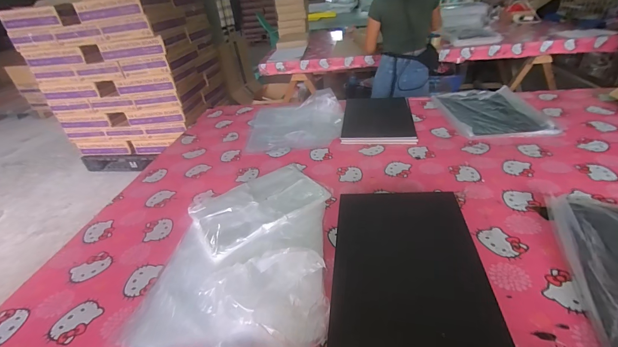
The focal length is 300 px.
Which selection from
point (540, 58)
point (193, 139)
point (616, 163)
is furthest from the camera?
point (540, 58)

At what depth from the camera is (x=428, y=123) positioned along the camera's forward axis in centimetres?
114.3

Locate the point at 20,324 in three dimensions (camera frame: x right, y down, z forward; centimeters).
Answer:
(-56.3, 29.5, 58.5)

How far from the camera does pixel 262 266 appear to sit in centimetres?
58.9

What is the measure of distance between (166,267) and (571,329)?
750 mm

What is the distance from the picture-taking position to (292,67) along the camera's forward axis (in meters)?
2.451

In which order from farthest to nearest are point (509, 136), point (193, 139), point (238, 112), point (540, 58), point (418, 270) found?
1. point (540, 58)
2. point (238, 112)
3. point (193, 139)
4. point (509, 136)
5. point (418, 270)

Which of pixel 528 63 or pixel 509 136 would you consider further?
pixel 528 63

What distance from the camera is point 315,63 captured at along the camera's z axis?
2.344 meters

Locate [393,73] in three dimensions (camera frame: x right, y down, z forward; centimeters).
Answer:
(56.2, -66.1, 198.8)

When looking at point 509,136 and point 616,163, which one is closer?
point 616,163

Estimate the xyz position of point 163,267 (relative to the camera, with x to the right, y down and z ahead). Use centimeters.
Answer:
(-32.2, 20.8, 66.2)

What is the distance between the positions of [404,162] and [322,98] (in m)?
0.550

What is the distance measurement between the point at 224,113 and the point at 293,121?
0.439m

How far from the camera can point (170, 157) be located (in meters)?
1.117

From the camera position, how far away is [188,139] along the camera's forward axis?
1241 millimetres

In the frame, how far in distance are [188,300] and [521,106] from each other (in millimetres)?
1284

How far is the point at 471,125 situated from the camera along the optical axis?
105.9cm

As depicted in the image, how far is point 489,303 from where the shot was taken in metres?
0.447

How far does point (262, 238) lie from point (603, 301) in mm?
619

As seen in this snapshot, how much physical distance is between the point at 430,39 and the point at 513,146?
165.3 centimetres

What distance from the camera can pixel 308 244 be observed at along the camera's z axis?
0.654 metres

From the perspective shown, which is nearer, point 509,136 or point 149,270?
point 149,270
